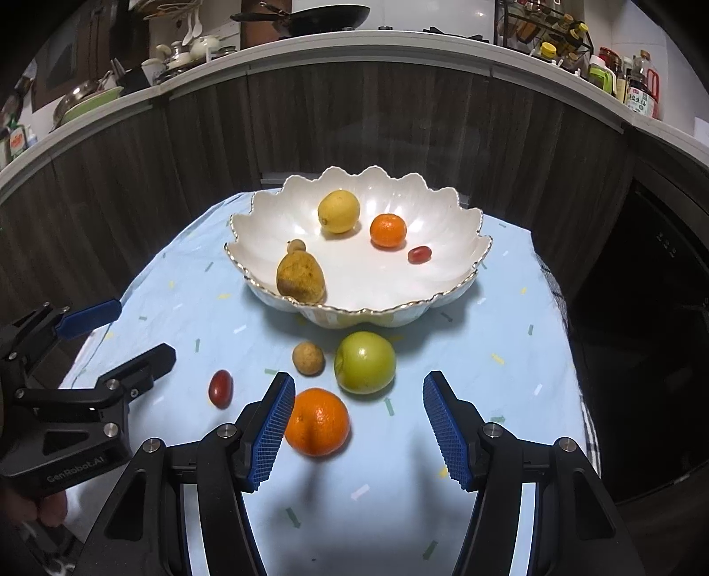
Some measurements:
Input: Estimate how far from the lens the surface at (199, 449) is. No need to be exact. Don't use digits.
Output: six centimetres
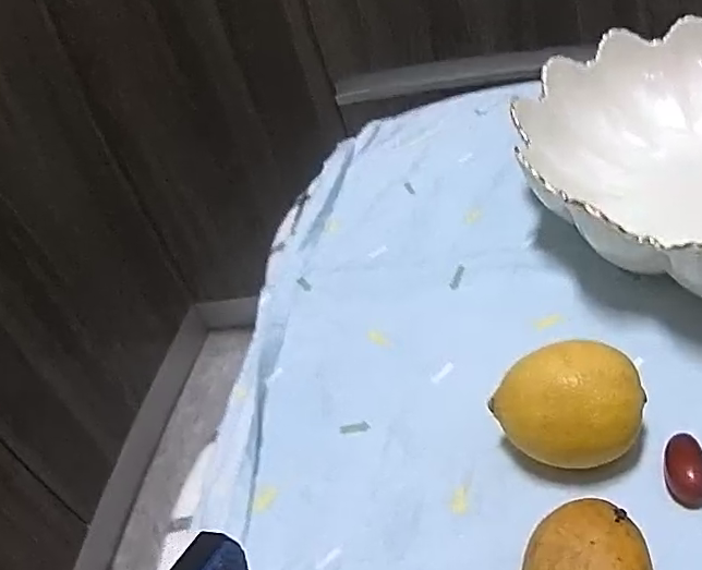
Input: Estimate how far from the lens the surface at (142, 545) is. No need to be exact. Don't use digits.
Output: ninety-two centimetres
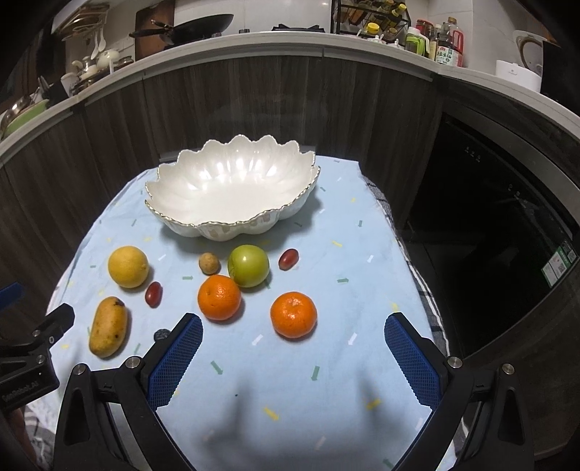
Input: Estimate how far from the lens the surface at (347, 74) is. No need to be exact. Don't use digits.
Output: forty-nine centimetres
